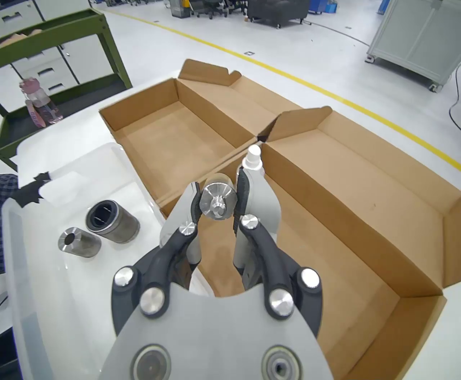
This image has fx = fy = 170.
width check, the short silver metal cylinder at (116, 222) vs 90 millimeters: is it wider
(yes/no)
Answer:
No
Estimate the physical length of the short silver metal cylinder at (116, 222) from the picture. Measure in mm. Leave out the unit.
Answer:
81
